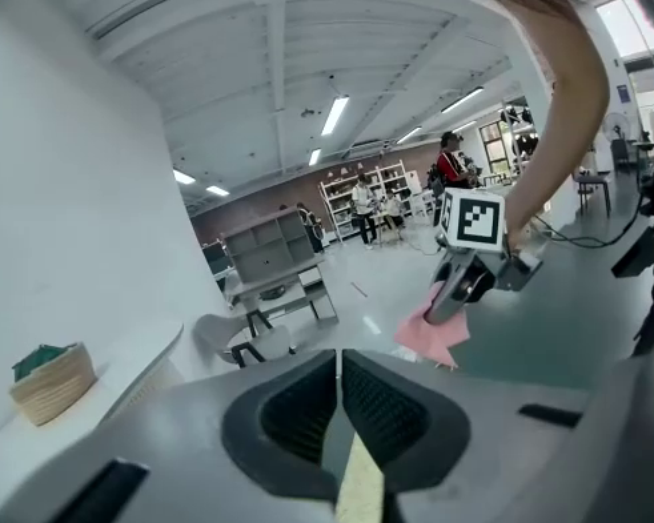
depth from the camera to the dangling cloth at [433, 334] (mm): 280
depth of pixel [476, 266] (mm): 222
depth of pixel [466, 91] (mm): 2677
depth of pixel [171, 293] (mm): 1110
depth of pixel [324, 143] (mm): 3819
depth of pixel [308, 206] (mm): 4245
